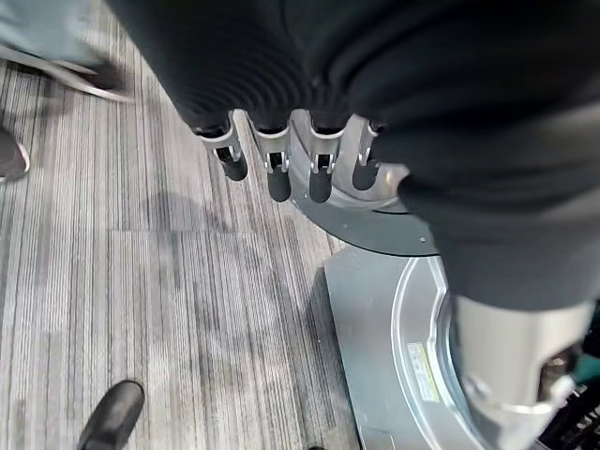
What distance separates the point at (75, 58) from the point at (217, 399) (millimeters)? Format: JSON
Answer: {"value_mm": 709}
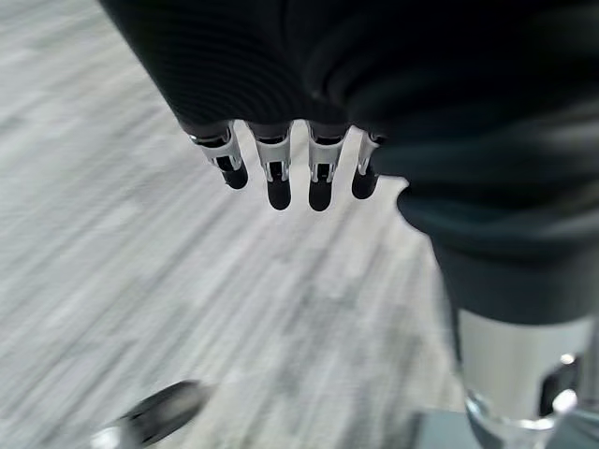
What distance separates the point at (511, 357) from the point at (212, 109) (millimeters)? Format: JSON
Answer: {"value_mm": 97}
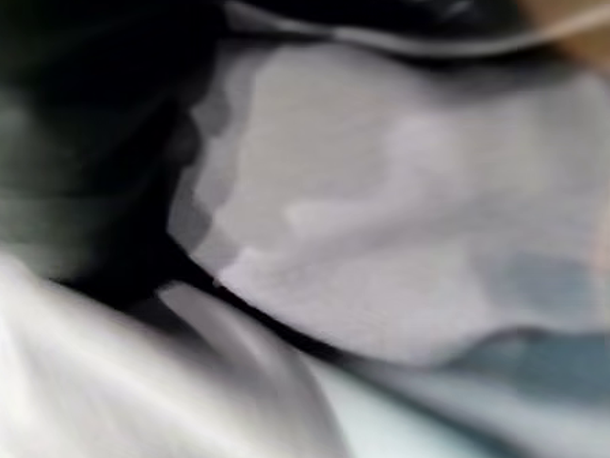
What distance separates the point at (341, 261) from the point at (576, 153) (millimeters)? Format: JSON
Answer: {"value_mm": 41}
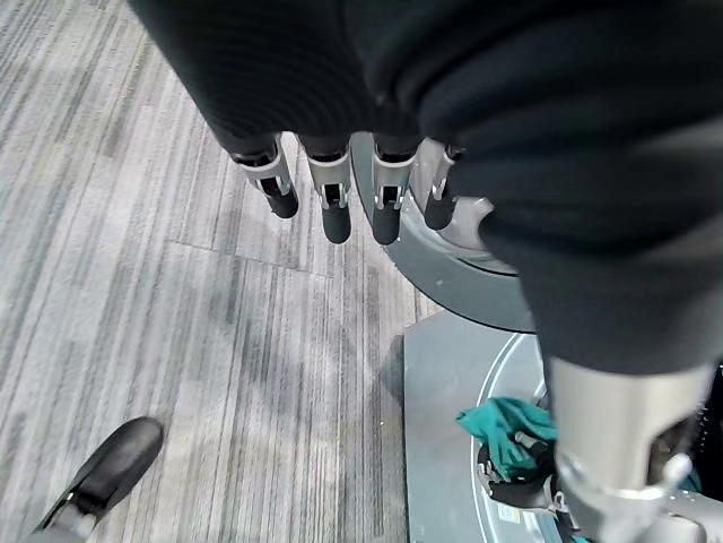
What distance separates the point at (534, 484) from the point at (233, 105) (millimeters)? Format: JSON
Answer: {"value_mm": 437}
